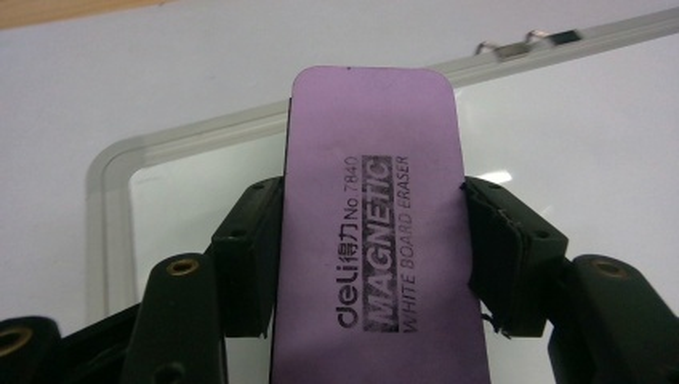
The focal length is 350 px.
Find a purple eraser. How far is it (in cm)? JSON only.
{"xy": [378, 312], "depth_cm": 7.5}
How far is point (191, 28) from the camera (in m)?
0.213
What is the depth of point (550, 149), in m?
0.161
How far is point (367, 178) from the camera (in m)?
0.088
